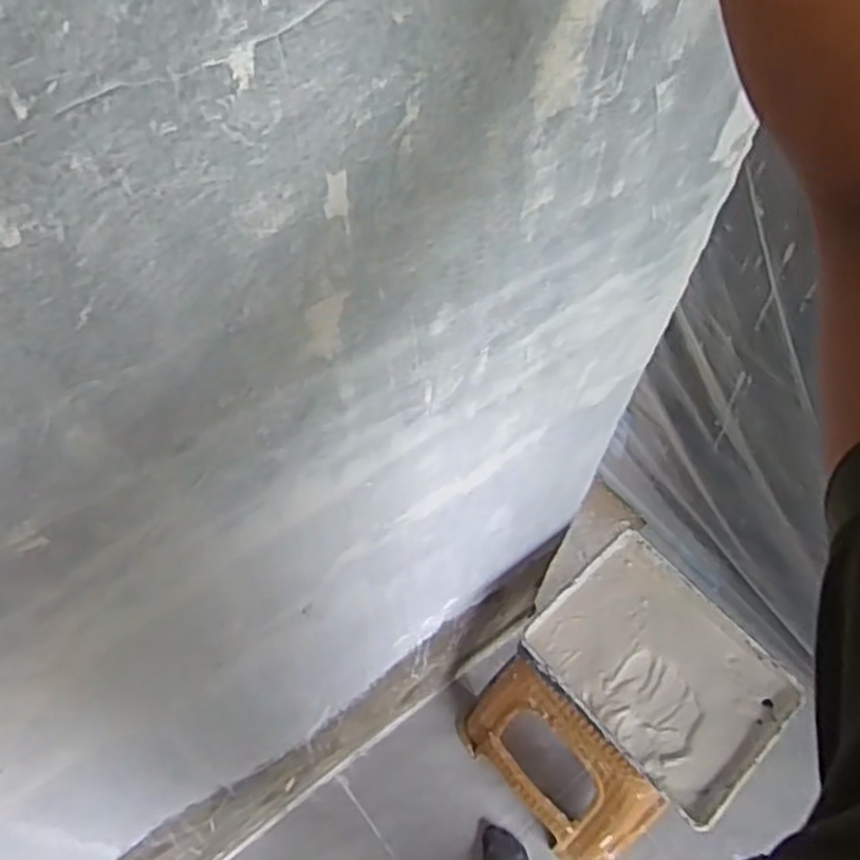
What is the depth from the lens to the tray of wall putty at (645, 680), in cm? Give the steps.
Edge pixels: (574, 579), (757, 763)
True span across the line of sight ≈ 39.1 cm
Span in the image = √((757 - 574)² + (763 - 579)²) = 260 px
Focal length ≈ 790 px
Distance = focal length · true span / span in the image = 790 · 39.1 / 260 = 118.8 cm
